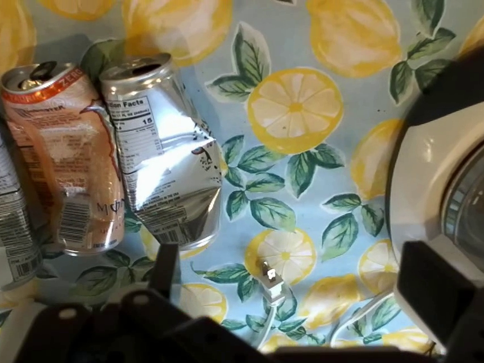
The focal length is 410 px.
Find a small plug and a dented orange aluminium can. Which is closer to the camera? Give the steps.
Small plug: at (271, 279), depth ~ 41.6 cm
Dented orange aluminium can: at (58, 121), depth ~ 30.4 cm
Depths: 30.4 < 41.6
Answer: dented orange aluminium can
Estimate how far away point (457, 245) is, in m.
0.336
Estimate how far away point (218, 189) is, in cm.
34.5
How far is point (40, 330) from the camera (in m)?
0.101
